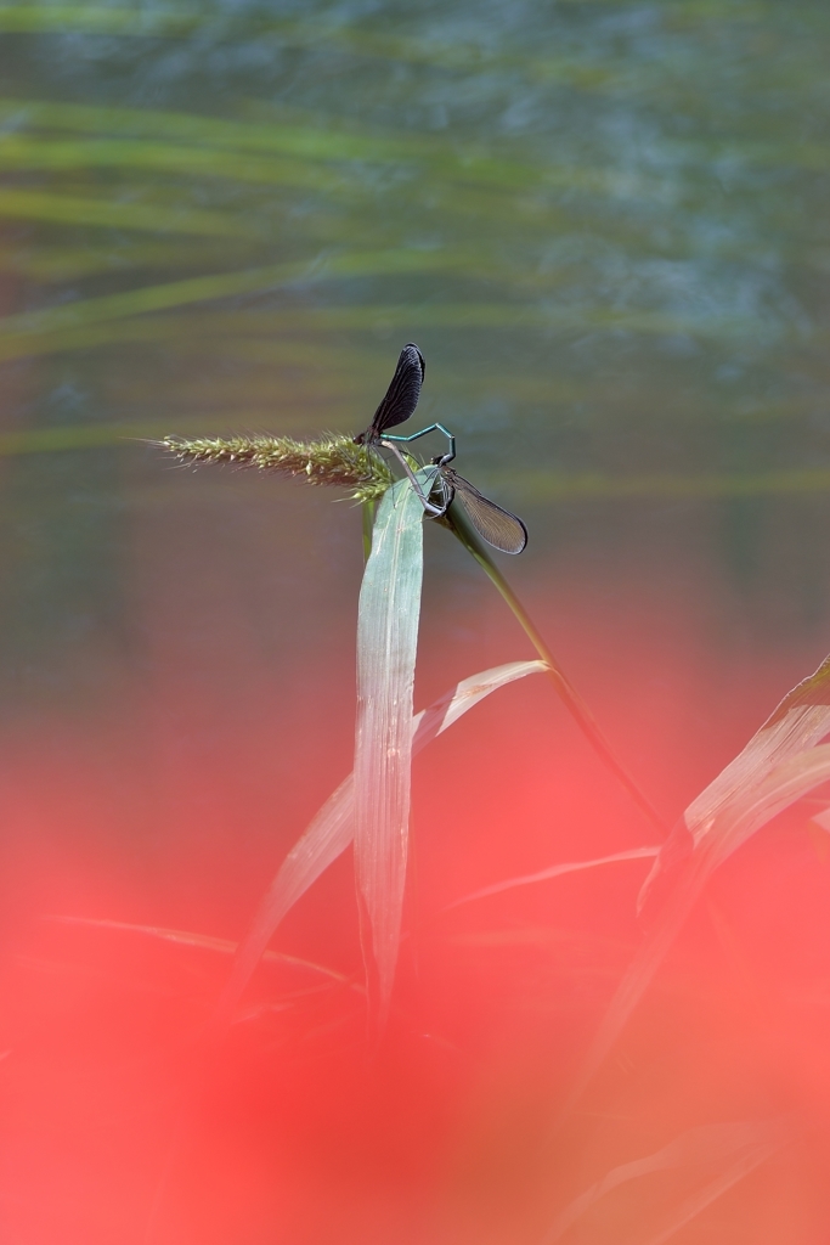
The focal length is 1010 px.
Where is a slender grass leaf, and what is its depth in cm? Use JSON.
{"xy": [342, 831], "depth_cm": 30.6}
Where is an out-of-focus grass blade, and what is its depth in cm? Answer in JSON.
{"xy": [384, 730], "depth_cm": 27.7}
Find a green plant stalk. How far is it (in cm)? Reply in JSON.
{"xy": [553, 666], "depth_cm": 32.0}
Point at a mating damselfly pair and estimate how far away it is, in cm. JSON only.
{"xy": [445, 474], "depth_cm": 29.8}
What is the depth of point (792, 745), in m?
0.30
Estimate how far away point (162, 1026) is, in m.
0.36
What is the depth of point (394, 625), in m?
0.28
